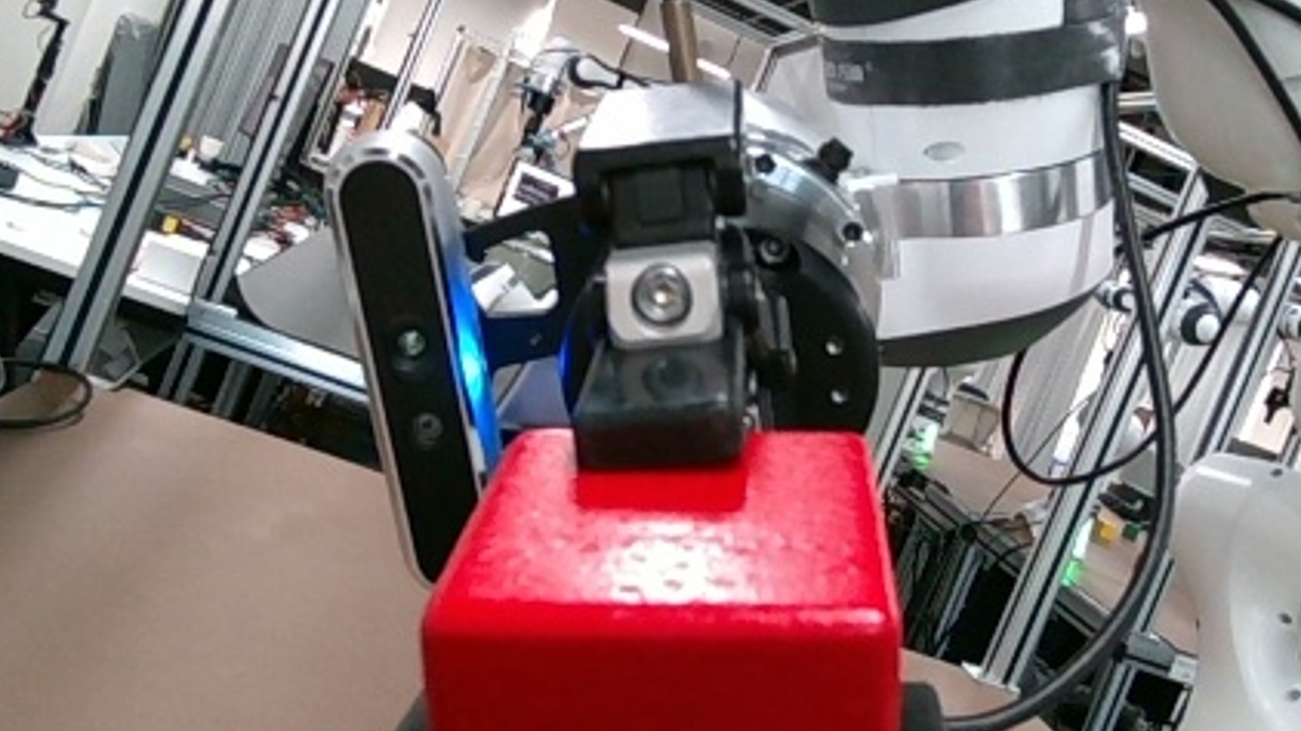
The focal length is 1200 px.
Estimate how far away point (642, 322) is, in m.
0.162
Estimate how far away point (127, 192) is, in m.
1.247
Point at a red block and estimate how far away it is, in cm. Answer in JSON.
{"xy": [664, 649], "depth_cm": 12.2}
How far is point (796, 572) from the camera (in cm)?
13.1
